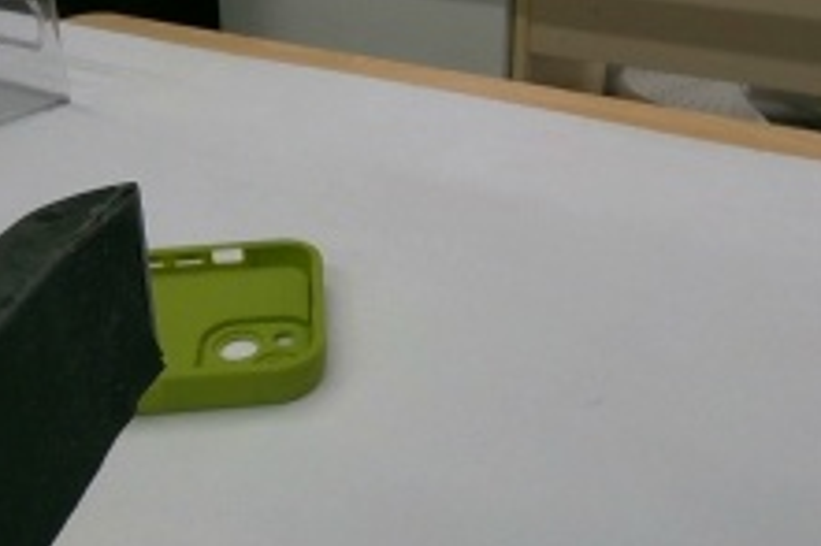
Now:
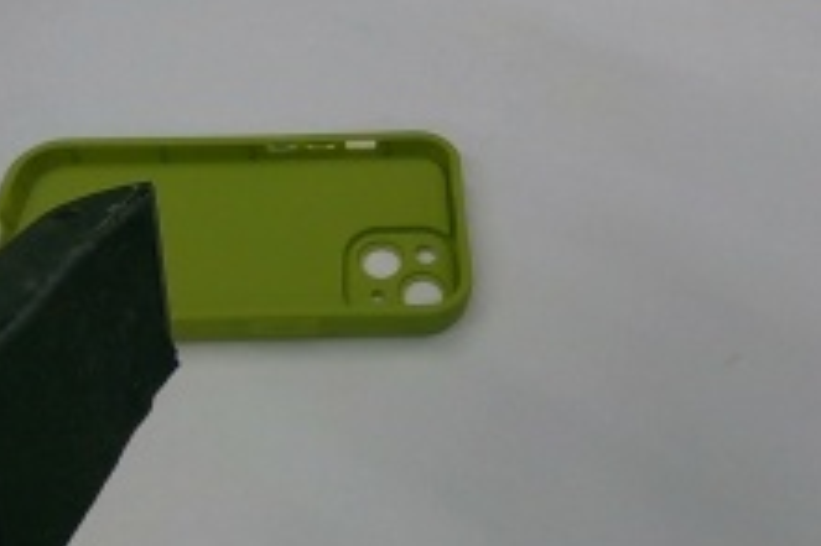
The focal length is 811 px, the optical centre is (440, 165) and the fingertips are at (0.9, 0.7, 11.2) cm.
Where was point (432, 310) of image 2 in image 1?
[291, 363]
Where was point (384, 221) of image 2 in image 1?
[244, 313]
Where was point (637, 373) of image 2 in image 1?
[500, 419]
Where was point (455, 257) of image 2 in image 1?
[313, 335]
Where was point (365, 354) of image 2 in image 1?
[213, 422]
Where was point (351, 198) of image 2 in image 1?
[212, 300]
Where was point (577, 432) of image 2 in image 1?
[436, 473]
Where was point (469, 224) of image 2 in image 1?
[329, 314]
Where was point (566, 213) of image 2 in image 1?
[429, 301]
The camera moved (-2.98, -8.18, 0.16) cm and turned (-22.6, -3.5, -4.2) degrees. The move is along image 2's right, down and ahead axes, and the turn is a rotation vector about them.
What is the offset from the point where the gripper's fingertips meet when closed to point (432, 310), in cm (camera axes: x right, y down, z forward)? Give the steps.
Same point in image 1: (291, 363)
Lens distortion: small
Without the rotation = (291, 363) rotated by (22.6, 3.5, 4.2) degrees = (342, 29)
Disparity in y = 29 − 310 = -281 px
Pixels from centre = 29 − 165 = -136 px
Depth = (focal length × move down − pixels from centre × move ahead) / disparity = (811 × (-8.18) − (-136) × 0.16) / (-281) = (-6633.98 − (-21.76)) / (-281) = -6612.22 / (-281) = 23.5 cm
Right of the camera = (x − centre x) × depth / focal length = (432 − 440) × 23.5 / 811 = -0.2 cm
Down from the camera = (y − centre y) × depth / focal length = (310 − 165) × 23.5 / 811 = 4.2 cm
Offset = (right, down, depth) − fingertips = (-0.2, 4.2, 23.5) − (0.9, 0.7, 11.2) = (-1.1, 3.5, 12.3) cm
If I closed now, would that point be between the fingertips? no
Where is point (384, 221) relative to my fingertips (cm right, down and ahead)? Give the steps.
Same point in image 1: (244, 313)
Lens distortion: small
Without the rotation = (244, 313) rotated by (22.6, 3.5, 4.2) degrees = (296, -24)
Disparity in y = -24 − 221 = -245 px
Pixels from centre = -24 − 165 = -189 px
Depth = (focal length × move down − pixels from centre × move ahead) / disparity = (811 × (-8.18) − (-189) × 0.16) / (-245) = (-6633.98 − (-30.24)) / (-245) = -6603.74 / (-245) = 27.0 cm
Right of the camera = (x − centre x) × depth / focal length = (384 − 440) × 27.0 / 811 = -1.9 cm
Down from the camera = (y − centre y) × depth / focal length = (221 − 165) × 27.0 / 811 = 1.9 cm
Offset = (right, down, depth) − fingertips = (-1.9, 1.9, 27.0) − (0.9, 0.7, 11.2) = (-2.8, 1.2, 15.8) cm
If I closed now, would that point be between the fingertips? no
